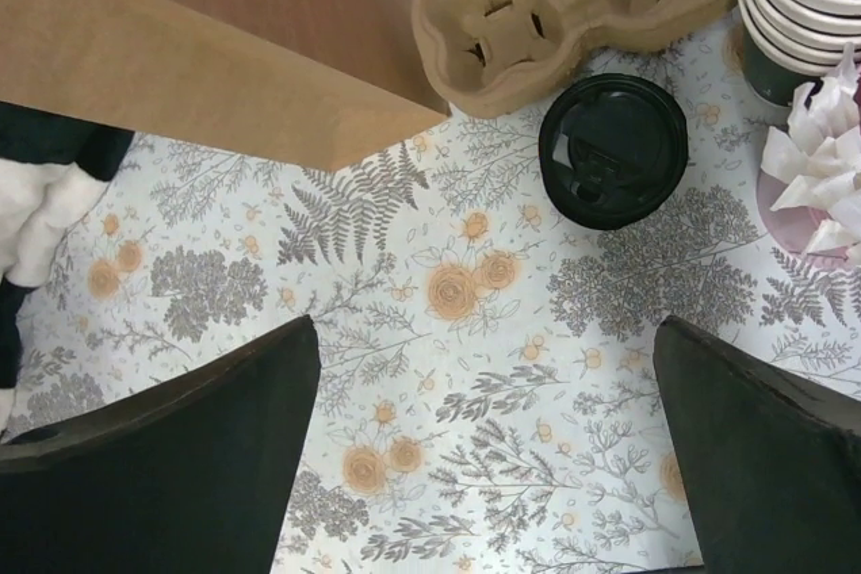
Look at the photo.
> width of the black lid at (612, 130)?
Around 3.7 in
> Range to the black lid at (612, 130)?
Around 14.9 in
